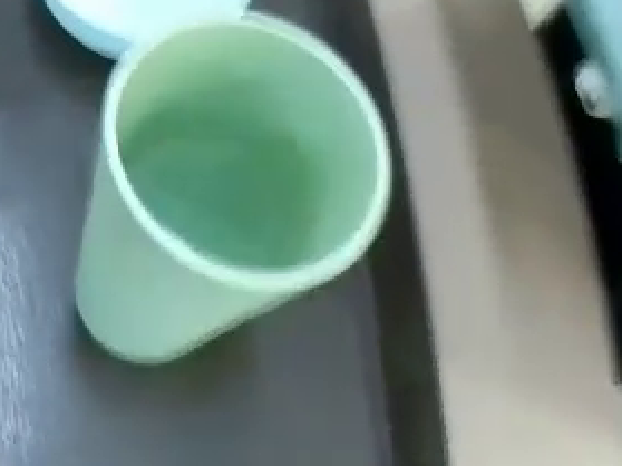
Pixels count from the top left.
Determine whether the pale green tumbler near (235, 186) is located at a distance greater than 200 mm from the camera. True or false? true
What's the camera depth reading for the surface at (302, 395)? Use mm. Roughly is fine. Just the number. 389
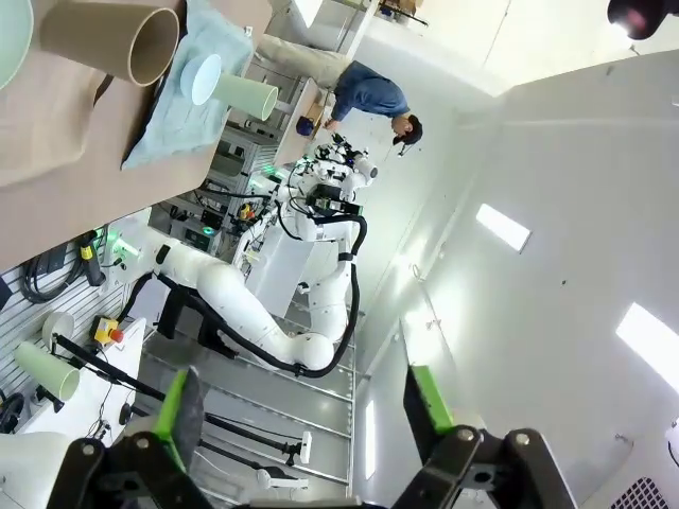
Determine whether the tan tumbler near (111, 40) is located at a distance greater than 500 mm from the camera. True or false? false
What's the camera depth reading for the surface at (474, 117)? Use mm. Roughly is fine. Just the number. 4090
